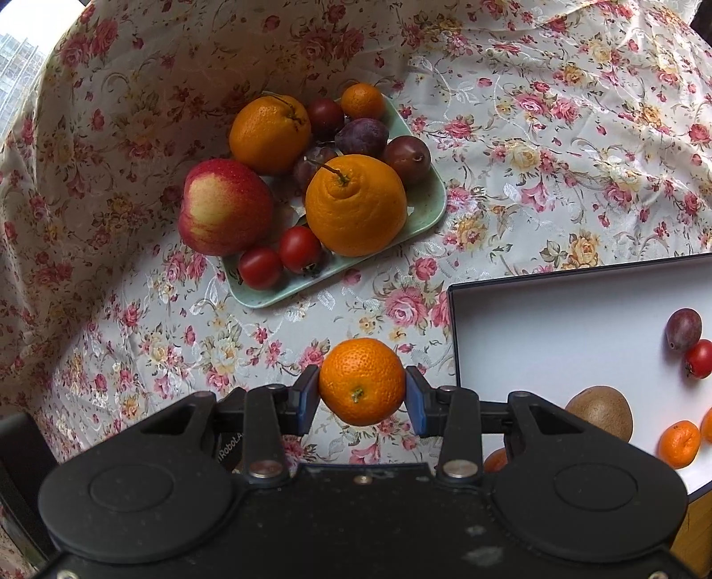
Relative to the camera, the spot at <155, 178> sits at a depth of 0.25 meters.
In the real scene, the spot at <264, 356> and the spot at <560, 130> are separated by 0.31 meters, point to point.
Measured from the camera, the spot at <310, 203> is 0.20 meters away.
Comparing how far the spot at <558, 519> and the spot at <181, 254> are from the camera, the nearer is the spot at <558, 519>.
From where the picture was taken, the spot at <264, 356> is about 0.25 meters away.
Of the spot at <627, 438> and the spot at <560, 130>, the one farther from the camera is the spot at <560, 130>.
